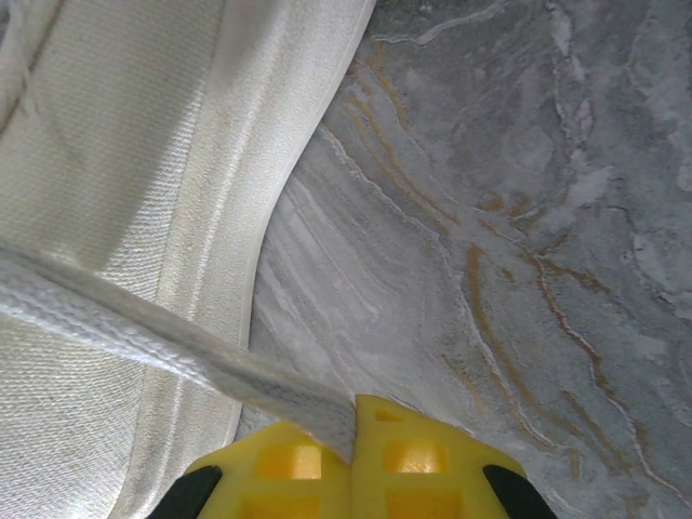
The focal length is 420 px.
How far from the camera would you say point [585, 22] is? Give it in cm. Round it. roughly 8 centimeters
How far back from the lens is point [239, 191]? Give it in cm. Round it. roughly 10 centimeters
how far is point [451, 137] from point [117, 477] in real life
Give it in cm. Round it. roughly 12 centimeters
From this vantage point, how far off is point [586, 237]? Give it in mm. roughly 90 millimeters
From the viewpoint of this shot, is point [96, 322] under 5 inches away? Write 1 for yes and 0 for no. 1
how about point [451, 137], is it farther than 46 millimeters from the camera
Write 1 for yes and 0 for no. 1
